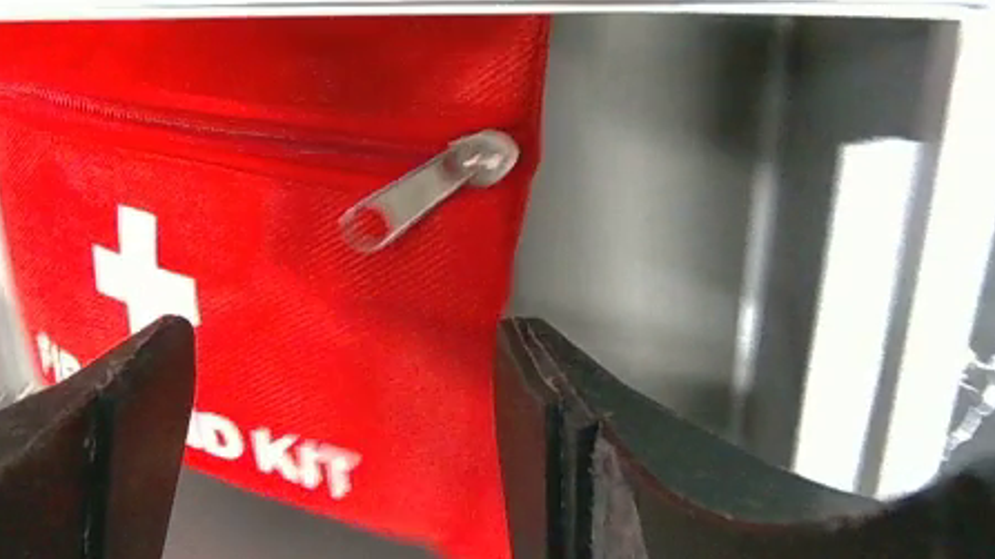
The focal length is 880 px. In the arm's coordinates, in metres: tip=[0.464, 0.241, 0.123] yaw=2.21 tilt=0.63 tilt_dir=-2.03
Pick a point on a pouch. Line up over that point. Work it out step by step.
Pouch: pixel (279, 270)
Where the gripper would land: (392, 271)
Error right in the picture ≈ -0.027 m
Error up in the picture ≈ -0.004 m
Picture right, in the arm's axes = (cos(yaw), sin(yaw)) = (cos(2.21), sin(2.21)) = (-0.597, 0.803)
Picture up, in the arm's axes = (-sin(yaw), cos(yaw)) = (-0.803, -0.597)
Move = error right × picture right + error up × picture up = -0.027 × (-0.597, 0.803) + (-0.004) × (-0.803, -0.597) = (0.019, -0.019) m
New position = tip + move = (0.464, 0.241) + (0.019, -0.019) = (0.483, 0.222) m
Length of the move = √(0.019² + (-0.019)²) = 0.027 m
Lined up before the move (within 0.02 m)? 0.027 ≥ 0.02, so no
